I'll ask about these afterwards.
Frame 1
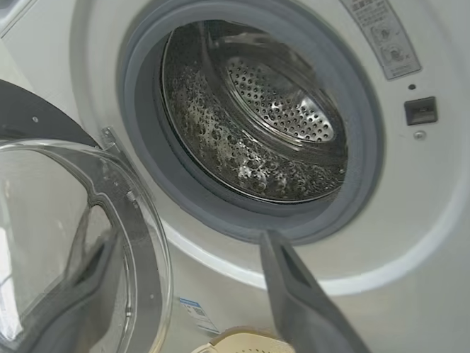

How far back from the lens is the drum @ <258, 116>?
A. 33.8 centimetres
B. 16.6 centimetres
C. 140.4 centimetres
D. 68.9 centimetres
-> D.
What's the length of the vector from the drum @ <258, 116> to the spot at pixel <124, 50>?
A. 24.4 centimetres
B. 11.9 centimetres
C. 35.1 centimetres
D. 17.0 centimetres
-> C.
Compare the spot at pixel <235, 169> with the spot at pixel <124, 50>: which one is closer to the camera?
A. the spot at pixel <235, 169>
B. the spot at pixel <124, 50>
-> B.
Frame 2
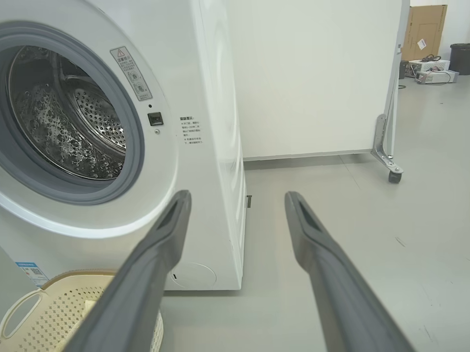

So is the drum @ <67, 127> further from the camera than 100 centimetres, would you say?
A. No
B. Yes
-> A.
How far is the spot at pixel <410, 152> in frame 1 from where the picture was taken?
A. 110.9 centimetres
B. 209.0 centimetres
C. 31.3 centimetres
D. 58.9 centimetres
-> C.
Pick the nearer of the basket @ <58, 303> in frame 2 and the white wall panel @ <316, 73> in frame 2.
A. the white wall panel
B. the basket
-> B.
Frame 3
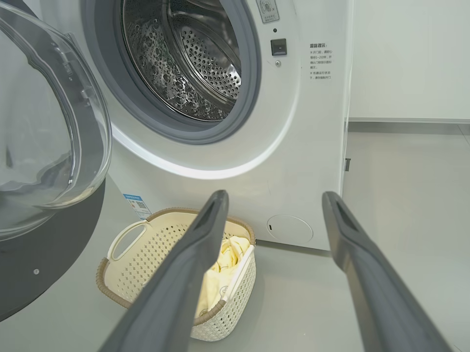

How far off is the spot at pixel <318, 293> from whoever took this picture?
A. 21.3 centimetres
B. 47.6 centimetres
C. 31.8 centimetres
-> B.
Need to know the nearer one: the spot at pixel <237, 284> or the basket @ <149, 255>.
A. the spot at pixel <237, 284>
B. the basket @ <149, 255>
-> A.
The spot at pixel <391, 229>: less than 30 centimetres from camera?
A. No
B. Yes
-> A.
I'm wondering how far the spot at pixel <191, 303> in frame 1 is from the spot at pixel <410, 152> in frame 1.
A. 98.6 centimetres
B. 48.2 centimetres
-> B.
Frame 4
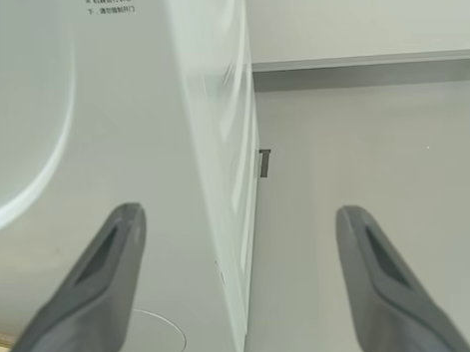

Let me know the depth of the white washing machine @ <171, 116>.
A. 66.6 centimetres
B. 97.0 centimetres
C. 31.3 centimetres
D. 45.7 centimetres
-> C.
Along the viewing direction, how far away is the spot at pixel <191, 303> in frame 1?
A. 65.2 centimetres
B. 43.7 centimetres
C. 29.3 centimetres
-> A.
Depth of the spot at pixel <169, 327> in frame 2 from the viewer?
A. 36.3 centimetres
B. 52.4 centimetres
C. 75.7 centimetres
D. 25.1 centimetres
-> B.
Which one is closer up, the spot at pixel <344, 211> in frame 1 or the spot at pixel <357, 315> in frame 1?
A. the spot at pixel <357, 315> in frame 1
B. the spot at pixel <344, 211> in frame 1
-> B.
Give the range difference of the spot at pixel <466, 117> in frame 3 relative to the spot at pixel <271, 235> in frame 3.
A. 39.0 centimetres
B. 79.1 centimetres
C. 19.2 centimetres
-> C.
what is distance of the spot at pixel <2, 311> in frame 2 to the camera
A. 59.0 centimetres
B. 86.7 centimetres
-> A.
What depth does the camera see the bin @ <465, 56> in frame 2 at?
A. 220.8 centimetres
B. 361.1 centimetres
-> A.
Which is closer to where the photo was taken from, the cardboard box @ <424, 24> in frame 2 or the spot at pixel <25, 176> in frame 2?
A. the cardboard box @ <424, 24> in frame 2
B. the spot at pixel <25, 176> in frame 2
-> B.
